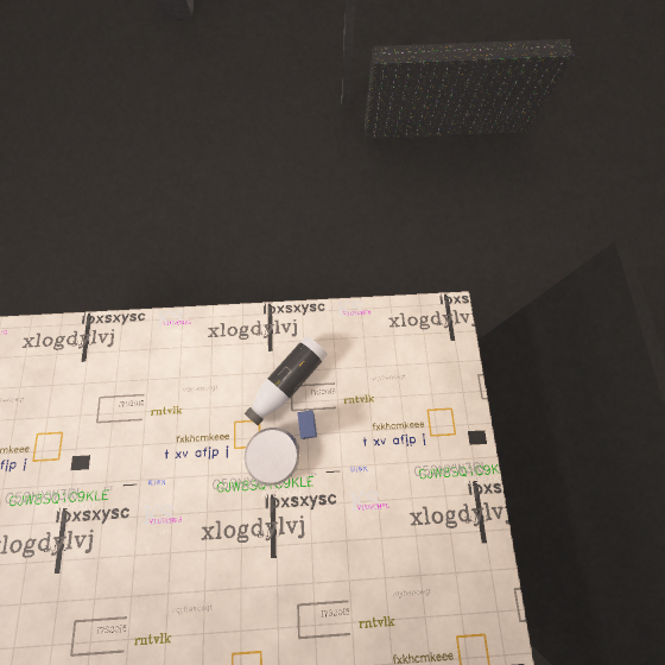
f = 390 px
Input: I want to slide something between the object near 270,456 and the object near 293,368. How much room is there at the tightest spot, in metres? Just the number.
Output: 0.01
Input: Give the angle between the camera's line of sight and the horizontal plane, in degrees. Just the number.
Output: 73
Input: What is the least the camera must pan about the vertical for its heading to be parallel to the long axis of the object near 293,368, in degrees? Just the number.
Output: 38
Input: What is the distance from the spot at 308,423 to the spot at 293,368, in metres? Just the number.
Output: 0.09
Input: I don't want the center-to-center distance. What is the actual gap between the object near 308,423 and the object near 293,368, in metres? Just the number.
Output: 0.03
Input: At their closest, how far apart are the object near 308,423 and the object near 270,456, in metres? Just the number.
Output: 0.01
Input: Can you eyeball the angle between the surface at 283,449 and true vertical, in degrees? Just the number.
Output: 90
